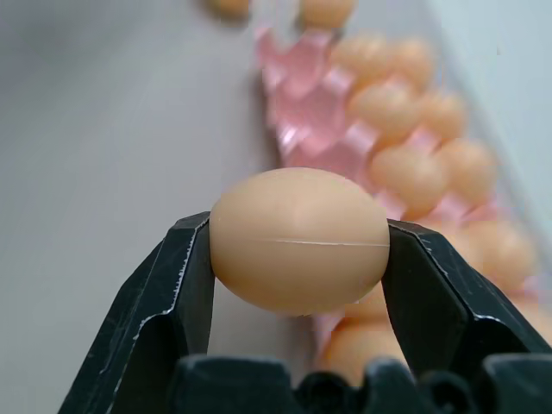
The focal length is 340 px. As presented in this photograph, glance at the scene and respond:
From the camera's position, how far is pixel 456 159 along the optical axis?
0.19m

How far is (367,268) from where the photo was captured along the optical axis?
83 millimetres

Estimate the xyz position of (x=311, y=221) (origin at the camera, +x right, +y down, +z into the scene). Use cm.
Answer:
(0.9, 0.3, 8.0)

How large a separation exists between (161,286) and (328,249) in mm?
37

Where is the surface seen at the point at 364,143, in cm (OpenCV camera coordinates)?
(4.9, -3.4, 18.2)

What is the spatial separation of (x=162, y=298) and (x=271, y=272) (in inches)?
1.07

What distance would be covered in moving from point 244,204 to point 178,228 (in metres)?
0.02

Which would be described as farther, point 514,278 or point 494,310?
point 514,278

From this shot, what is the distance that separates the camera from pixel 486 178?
0.19 metres

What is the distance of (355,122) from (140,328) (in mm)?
163

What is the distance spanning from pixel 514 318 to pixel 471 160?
0.15 meters

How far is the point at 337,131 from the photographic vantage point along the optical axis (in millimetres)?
192

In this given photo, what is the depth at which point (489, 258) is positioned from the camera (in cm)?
16.5

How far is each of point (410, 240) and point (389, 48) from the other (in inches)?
7.00

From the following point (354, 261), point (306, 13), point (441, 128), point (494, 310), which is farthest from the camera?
point (306, 13)

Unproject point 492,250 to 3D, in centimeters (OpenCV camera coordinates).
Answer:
(11.0, 2.2, 17.0)

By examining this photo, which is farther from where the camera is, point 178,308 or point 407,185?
point 407,185

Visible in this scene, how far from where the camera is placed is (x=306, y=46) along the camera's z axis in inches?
8.82

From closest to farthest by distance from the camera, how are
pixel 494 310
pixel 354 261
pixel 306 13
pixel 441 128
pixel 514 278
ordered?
1. pixel 494 310
2. pixel 354 261
3. pixel 514 278
4. pixel 441 128
5. pixel 306 13

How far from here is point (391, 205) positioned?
167 millimetres

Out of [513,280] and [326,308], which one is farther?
[513,280]

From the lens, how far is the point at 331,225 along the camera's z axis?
0.08m

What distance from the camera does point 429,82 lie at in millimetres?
232
